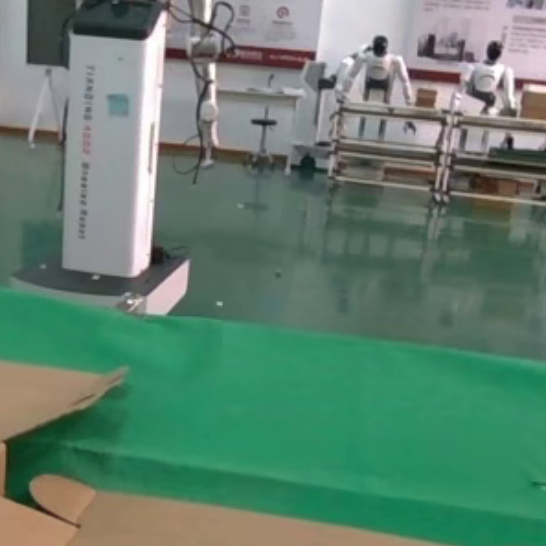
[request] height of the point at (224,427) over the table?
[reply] Its height is 0.0 centimeters.
